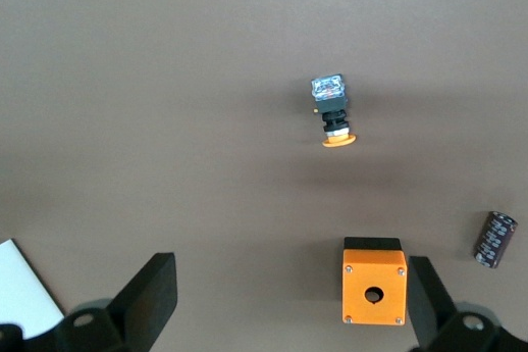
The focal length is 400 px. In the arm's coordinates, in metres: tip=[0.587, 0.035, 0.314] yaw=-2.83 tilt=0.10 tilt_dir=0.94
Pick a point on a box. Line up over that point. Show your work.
Box: pixel (374, 287)
Where the gripper would land: (330, 130)
Gap right in the picture ≈ 0.052 m
Gap up in the picture ≈ -0.182 m
Picture right, in the arm's axes = (cos(yaw), sin(yaw)) = (cos(-2.83), sin(-2.83)) = (-0.952, -0.307)
Picture up, in the arm's axes = (-sin(yaw), cos(yaw)) = (0.307, -0.952)
Move = gap right × picture right + gap up × picture up = 0.052 × (-0.952, -0.307) + (-0.182) × (0.307, -0.952) = (-0.105, 0.157) m
New position = tip + move = (0.587, 0.035) + (-0.105, 0.157) = (0.482, 0.192) m
Distance to move = √((-0.105)² + 0.157²) = 0.189 m
Lined up to begin with (within 0.02 m)? 0.189 ≥ 0.02, so no
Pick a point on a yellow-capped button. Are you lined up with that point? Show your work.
Yellow-capped button: pixel (332, 115)
Where the gripper would land: (330, 130)
Gap right in the picture ≈ 0.002 m
Gap up in the picture ≈ 0.016 m
Picture right, in the arm's axes = (cos(yaw), sin(yaw)) = (cos(-2.83), sin(-2.83)) = (-0.952, -0.307)
Picture up, in the arm's axes = (-sin(yaw), cos(yaw)) = (0.307, -0.952)
Move = gap right × picture right + gap up × picture up = 0.002 × (-0.952, -0.307) + 0.016 × (0.307, -0.952) = (0.003, -0.016) m
New position = tip + move = (0.587, 0.035) + (0.003, -0.016) = (0.590, 0.019) m
Distance to move = √(0.003² + (-0.016)²) = 0.016 m
Lined up (within 0.02 m)? 0.016 < 0.02, so yes
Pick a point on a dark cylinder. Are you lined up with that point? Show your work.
Dark cylinder: pixel (495, 239)
Where the gripper would land: (330, 130)
Gap right in the picture ≈ 0.196 m
Gap up in the picture ≈ -0.132 m
Picture right, in the arm's axes = (cos(yaw), sin(yaw)) = (cos(-2.83), sin(-2.83)) = (-0.952, -0.307)
Picture up, in the arm's axes = (-sin(yaw), cos(yaw)) = (0.307, -0.952)
Move = gap right × picture right + gap up × picture up = 0.196 × (-0.952, -0.307) + (-0.132) × (0.307, -0.952) = (-0.227, 0.065) m
New position = tip + move = (0.587, 0.035) + (-0.227, 0.065) = (0.360, 0.100) m
Distance to move = √((-0.227)² + 0.065²) = 0.236 m
Lined up (within 0.02 m)? 0.236 ≥ 0.02, so no
